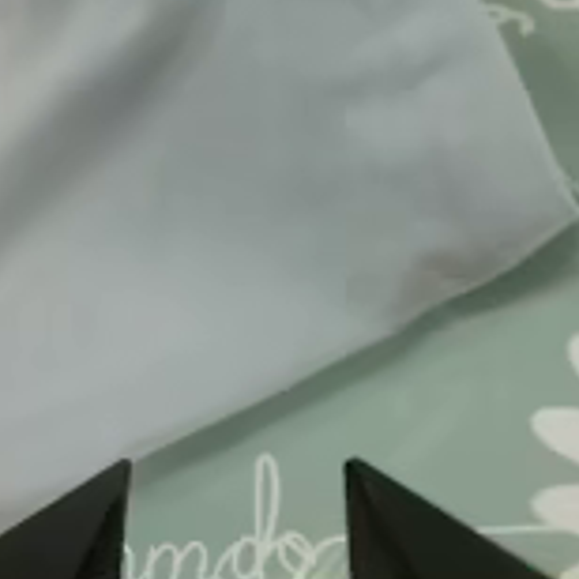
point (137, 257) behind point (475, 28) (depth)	6 cm
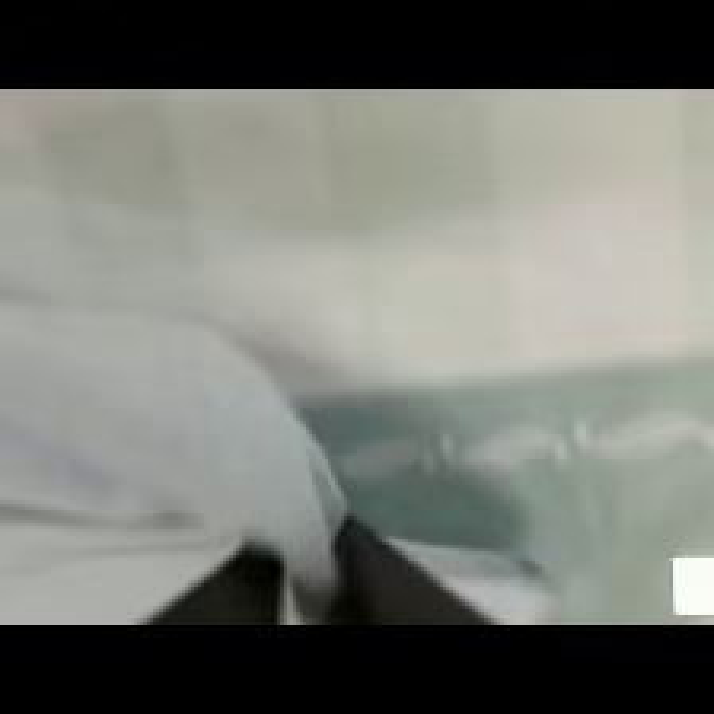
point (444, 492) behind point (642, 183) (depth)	4 cm
